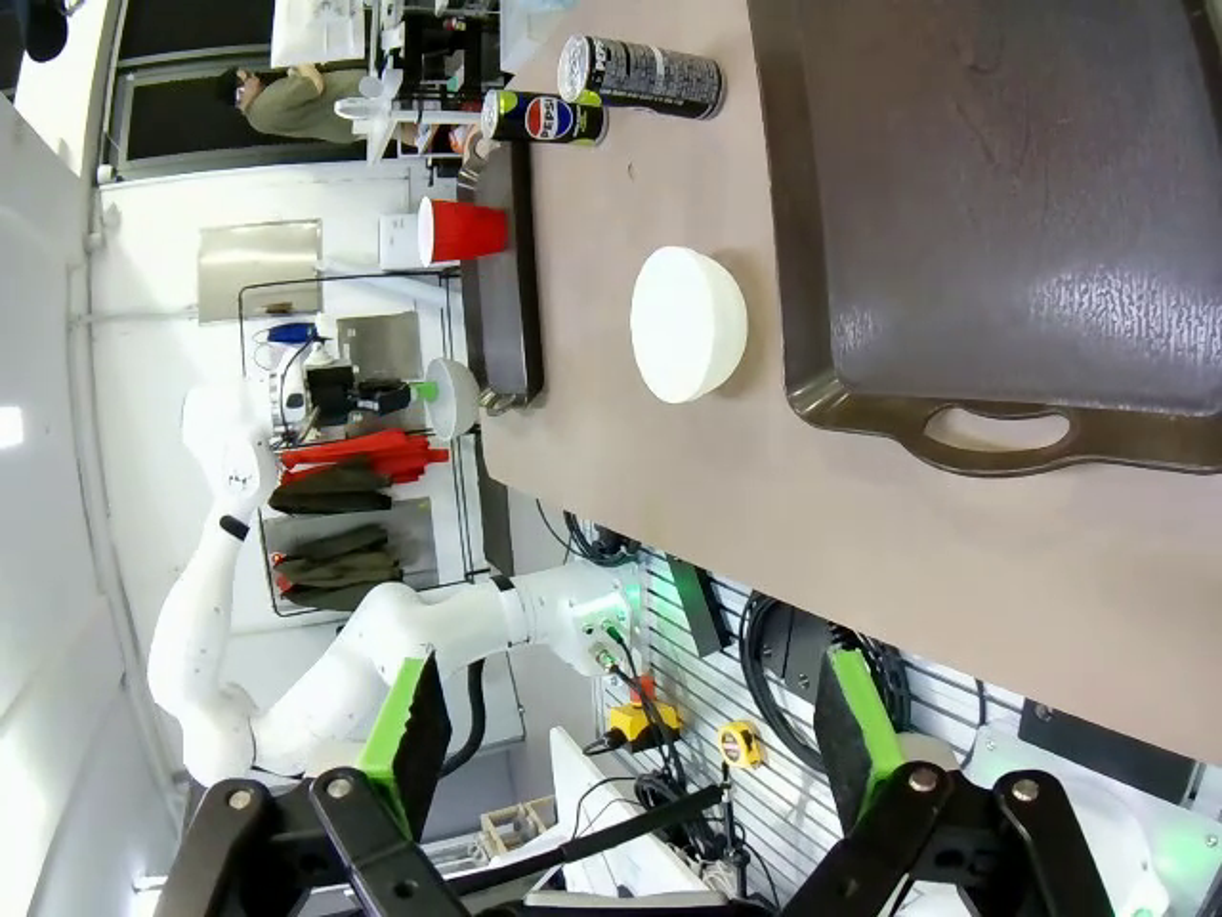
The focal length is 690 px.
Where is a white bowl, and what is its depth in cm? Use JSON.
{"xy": [690, 306], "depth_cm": 46.2}
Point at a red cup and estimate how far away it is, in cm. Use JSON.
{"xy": [455, 230], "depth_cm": 86.5}
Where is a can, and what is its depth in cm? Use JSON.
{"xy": [652, 77], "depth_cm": 43.0}
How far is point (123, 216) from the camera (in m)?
3.14
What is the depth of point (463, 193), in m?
1.09
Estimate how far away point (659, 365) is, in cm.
50.8
